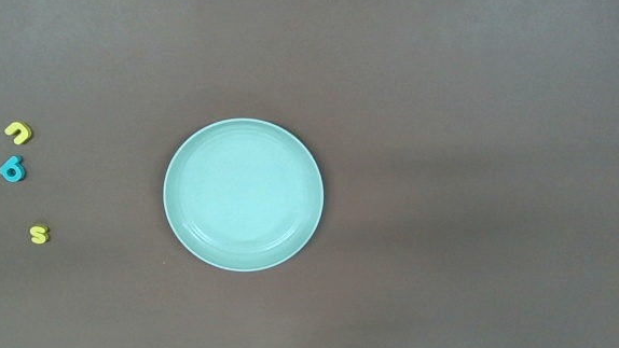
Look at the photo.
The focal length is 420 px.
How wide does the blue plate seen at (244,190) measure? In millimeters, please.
Looks like 197 millimeters.

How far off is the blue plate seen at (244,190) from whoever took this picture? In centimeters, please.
53.9 centimeters, roughly.

